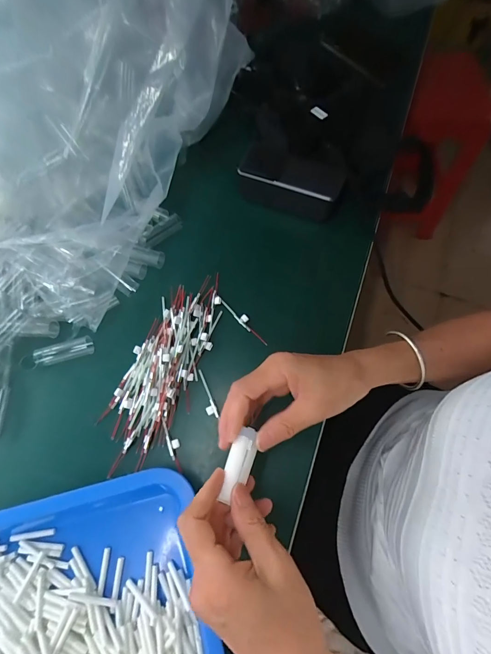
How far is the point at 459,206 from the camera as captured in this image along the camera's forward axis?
5.085ft

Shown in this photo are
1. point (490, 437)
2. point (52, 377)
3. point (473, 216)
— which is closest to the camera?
point (490, 437)

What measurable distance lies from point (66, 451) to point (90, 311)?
0.159m

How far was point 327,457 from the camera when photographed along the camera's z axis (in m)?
0.479

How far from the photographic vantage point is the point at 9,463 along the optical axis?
356 millimetres

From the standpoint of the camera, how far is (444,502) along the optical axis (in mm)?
247

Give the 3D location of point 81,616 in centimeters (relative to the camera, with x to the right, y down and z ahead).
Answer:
(-14.0, 24.7, 28.2)

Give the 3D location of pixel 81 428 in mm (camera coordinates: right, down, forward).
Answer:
(-188, 116, 375)

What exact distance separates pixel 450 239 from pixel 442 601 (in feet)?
5.811

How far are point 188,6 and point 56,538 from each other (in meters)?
0.584

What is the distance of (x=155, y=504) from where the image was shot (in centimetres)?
32.1

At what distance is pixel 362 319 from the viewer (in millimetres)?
1265

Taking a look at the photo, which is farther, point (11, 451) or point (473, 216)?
point (473, 216)

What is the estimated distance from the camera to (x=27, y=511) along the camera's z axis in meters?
0.296

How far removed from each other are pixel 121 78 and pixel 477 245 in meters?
1.833

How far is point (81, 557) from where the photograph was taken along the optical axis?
1.003 feet

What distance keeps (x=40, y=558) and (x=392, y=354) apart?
378mm

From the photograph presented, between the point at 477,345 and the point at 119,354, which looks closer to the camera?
the point at 477,345

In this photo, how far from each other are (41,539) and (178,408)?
17.1cm

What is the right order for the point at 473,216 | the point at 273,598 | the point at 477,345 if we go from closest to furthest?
the point at 273,598, the point at 477,345, the point at 473,216

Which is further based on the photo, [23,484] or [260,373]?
[23,484]

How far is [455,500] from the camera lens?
241mm

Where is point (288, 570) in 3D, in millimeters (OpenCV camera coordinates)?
(28, 159, 215)
